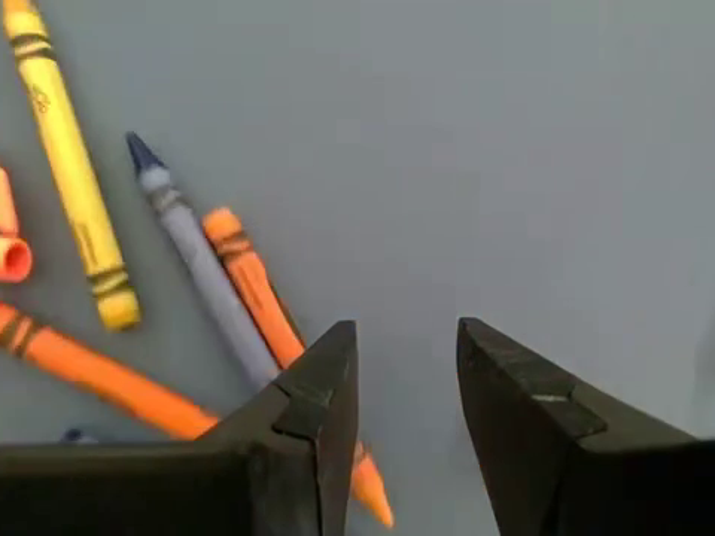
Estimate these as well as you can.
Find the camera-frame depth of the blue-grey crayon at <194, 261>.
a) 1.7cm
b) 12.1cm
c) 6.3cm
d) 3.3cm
b)
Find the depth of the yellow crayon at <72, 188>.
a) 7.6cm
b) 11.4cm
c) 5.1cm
b)
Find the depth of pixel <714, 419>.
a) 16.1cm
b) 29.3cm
a)
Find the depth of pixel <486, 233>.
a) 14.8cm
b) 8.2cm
a)
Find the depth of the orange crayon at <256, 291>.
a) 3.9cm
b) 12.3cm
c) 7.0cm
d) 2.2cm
b)
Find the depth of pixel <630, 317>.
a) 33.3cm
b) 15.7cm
b)
